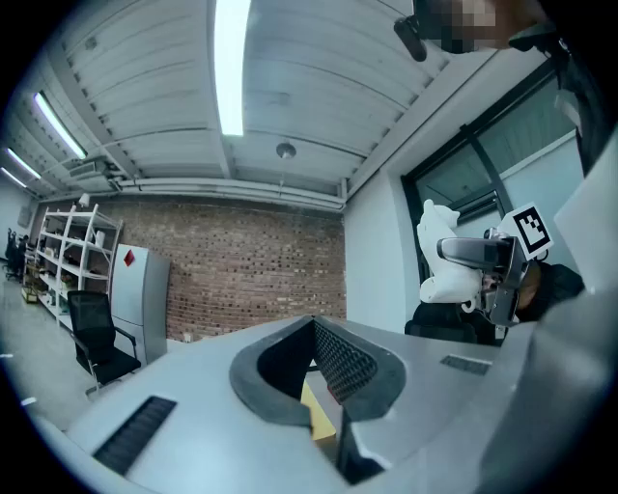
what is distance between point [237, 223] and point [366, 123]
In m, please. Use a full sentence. Point [237, 223] and point [366, 123] are 2.021 meters apart.
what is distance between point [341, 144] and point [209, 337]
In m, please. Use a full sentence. Point [341, 144] and point [209, 337] are 2.897 meters apart.
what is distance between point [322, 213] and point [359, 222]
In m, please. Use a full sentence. Point [322, 213] and point [359, 222] are 0.664 meters apart.
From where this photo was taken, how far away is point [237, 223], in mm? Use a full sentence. Along the camera's viewing axis, point [237, 223] is 1930 millimeters out.
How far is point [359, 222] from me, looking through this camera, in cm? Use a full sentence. Point [359, 222] has a depth from the camera of 198.1 centimeters.
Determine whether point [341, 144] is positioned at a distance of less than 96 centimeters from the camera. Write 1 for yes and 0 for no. 0
